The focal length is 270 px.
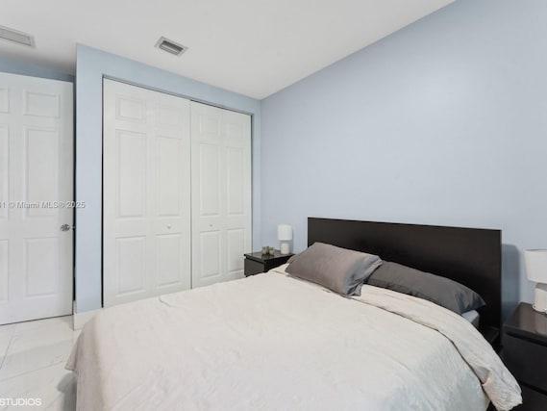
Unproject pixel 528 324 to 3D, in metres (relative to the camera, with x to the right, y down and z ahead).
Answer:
(1.27, 0.59, 1.36)

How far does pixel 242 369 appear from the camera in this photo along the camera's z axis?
3.37 feet

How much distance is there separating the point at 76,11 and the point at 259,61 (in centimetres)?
153

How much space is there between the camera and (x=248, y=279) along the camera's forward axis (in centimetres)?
226

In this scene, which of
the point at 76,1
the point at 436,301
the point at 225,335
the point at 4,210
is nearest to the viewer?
the point at 225,335

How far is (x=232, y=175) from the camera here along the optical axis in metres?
3.58

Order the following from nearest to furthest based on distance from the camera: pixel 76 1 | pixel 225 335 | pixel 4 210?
pixel 225 335
pixel 76 1
pixel 4 210

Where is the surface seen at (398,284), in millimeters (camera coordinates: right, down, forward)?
(837, 528, 1820)

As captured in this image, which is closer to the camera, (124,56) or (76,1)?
(76,1)

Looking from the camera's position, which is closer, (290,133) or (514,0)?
(514,0)

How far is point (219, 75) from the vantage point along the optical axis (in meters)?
3.06

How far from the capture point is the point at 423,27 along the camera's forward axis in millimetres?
2119

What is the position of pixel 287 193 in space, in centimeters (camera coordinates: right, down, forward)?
(18, -14, 335)

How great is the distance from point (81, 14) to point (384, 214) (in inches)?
115

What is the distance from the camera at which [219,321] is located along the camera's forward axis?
146 cm

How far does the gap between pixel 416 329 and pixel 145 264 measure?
101 inches

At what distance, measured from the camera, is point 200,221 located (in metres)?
3.28

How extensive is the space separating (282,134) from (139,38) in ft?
5.81

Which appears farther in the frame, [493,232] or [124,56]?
[124,56]

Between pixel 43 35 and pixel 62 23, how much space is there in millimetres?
322

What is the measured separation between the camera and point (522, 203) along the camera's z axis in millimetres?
1683

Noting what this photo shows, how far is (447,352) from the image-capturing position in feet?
4.07

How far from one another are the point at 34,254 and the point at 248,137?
2.74 m
